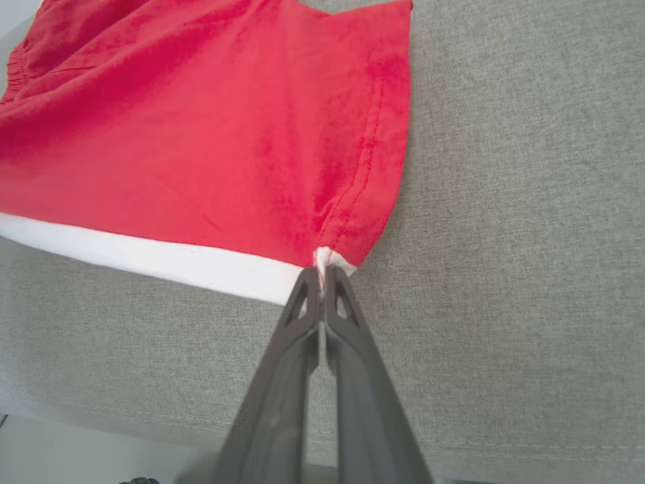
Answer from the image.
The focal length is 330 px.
In camera coordinates, point (390,147) has a depth of 0.142 meters.
Comparing how far point (615,170) and point (15,228) are from the camera, the farther is point (15,228).
Point (19,210) has a depth from the camera of 0.187 meters.
Point (441,426) and point (189,311) differ in depth, and the closer of them is point (441,426).
From the look of it, point (607,234) is 0.113 meters from the camera.
Between point (607,234) and point (189,311), the distance is 0.186 meters.
